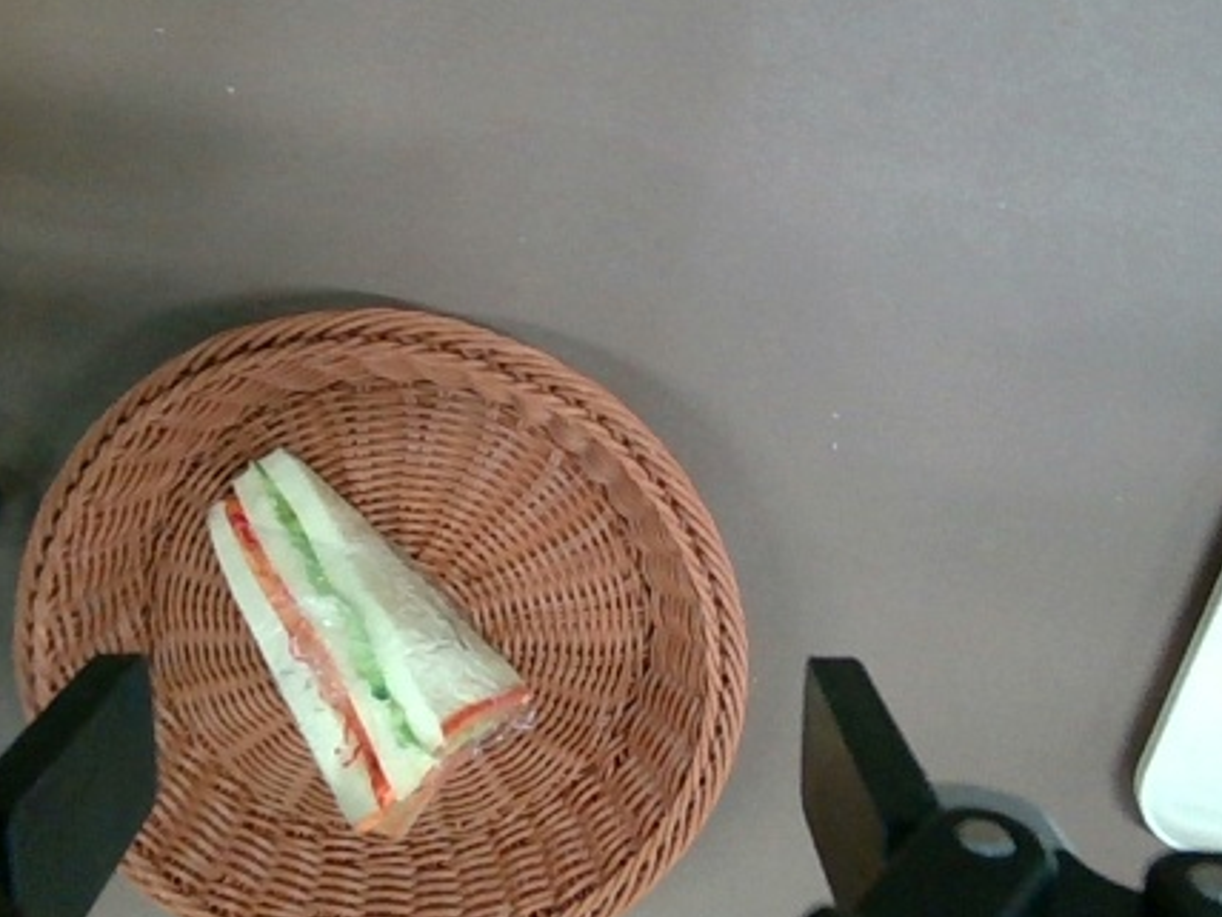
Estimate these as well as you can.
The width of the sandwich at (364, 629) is 7.0 centimeters.
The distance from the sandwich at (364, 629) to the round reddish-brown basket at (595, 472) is 11.8 centimeters.
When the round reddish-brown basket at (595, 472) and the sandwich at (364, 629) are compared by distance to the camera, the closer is the sandwich.
